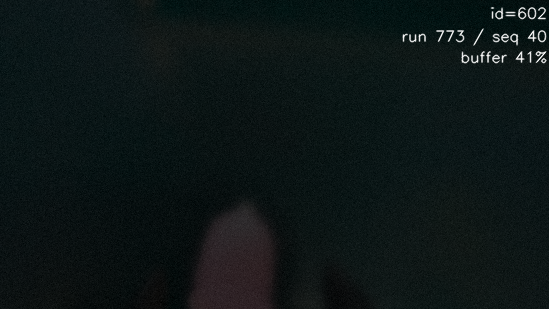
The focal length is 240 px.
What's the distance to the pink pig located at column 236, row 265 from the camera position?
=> The depth is 9.2 cm.
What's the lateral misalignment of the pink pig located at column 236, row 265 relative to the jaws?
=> Around 0.2 cm to the left.
